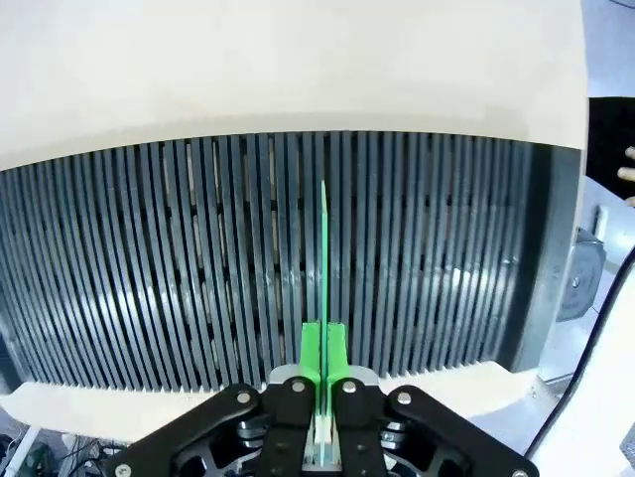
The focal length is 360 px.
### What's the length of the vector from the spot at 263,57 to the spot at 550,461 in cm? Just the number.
65.4

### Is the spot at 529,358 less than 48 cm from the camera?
yes

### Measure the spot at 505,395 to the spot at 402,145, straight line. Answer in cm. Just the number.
28.7

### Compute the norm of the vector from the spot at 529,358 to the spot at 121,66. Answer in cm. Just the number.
36.6

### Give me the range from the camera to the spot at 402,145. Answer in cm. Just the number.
20.1

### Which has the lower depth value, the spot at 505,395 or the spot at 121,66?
spot at 121,66

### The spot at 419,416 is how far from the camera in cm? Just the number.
8.9

